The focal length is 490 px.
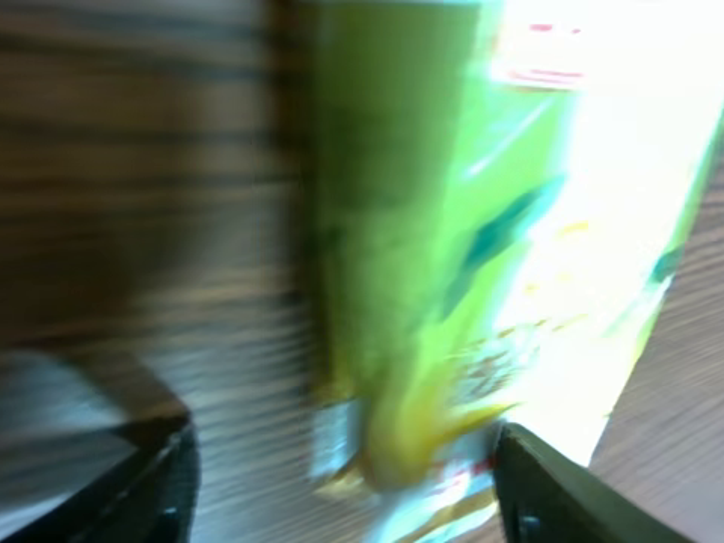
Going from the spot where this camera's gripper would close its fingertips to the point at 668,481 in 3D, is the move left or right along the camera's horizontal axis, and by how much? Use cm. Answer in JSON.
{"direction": "right", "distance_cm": 15.1}

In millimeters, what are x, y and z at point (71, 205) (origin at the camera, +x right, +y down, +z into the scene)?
(-43, -10, 70)

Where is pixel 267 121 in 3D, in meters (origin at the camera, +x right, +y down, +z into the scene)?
(-0.015, -0.025, 0.079)

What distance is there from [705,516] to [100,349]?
0.345 metres

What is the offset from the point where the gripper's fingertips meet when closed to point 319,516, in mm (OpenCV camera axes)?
(-7, 26, 26)

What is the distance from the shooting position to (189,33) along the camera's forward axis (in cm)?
6.9

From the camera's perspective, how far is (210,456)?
9.8 centimetres

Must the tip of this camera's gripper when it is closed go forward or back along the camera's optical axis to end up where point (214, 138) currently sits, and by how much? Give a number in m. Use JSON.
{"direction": "back", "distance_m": 0.019}

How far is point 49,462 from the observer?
0.268ft

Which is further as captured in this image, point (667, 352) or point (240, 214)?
point (667, 352)

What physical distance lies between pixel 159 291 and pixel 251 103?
35 mm

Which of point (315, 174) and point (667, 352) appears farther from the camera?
point (667, 352)

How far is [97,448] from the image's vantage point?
0.085 m

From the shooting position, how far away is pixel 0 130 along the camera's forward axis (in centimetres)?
6.2

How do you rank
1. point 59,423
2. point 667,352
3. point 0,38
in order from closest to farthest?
1. point 0,38
2. point 59,423
3. point 667,352

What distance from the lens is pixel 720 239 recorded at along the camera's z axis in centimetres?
17.2

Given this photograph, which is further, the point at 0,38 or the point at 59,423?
the point at 59,423

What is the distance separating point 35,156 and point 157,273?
0.080ft

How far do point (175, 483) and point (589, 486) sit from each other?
0.066 metres

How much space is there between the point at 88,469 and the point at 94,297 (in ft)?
0.111

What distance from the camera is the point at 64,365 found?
77 millimetres

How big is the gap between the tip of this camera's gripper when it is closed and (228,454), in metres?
0.024

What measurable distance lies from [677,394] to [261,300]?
19.3cm

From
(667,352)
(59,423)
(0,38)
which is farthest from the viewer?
(667,352)

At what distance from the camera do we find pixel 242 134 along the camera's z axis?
0.256ft

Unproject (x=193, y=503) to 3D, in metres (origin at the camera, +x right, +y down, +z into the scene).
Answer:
(-0.033, 0.045, 0.094)

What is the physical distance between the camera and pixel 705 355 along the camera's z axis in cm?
20.4
